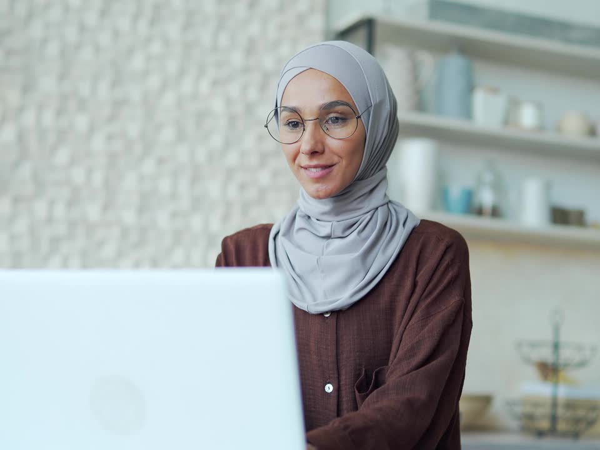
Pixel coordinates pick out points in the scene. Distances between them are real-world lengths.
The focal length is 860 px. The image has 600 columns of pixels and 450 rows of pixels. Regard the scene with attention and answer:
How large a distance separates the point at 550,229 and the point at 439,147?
442mm

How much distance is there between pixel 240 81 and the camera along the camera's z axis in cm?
258

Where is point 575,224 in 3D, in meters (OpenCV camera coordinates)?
(0.93, 0.00, 2.93)

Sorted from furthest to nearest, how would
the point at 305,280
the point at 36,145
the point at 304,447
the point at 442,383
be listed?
the point at 36,145, the point at 305,280, the point at 442,383, the point at 304,447

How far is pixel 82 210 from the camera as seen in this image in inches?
93.7

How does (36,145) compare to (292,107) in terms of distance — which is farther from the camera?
(36,145)

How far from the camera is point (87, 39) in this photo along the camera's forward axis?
2431 mm

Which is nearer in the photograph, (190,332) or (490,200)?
(190,332)

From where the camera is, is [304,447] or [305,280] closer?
[304,447]

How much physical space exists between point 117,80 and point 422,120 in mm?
921

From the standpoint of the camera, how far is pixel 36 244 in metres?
2.31

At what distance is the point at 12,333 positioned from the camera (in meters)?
0.69

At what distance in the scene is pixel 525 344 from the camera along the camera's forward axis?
2852 millimetres

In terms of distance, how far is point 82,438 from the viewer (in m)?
0.67

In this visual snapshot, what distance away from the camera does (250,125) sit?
2574 mm

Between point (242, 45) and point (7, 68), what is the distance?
694mm

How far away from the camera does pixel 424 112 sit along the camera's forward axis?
9.13 ft

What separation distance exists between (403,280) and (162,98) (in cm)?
157

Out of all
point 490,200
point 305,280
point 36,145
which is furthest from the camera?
point 490,200

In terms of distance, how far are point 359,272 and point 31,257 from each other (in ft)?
4.76

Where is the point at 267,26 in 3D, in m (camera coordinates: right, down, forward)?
(-0.10, -0.61, 2.62)

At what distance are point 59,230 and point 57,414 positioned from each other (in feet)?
5.70

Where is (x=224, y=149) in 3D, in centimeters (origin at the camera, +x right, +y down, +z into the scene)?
(-23, -22, 254)
